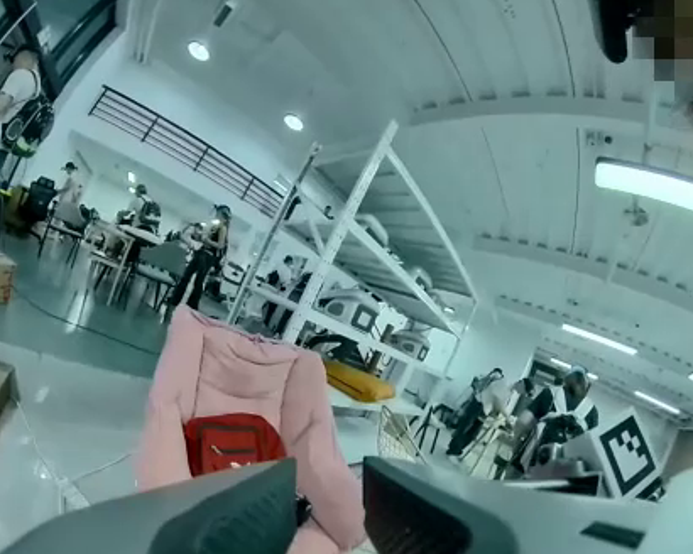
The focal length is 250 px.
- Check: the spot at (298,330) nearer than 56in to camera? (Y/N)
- Y
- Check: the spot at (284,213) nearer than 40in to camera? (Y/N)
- N
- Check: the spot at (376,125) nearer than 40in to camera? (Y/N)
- N
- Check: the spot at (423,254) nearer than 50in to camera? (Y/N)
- N
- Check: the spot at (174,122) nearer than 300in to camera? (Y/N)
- Y
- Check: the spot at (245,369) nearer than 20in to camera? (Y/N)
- N
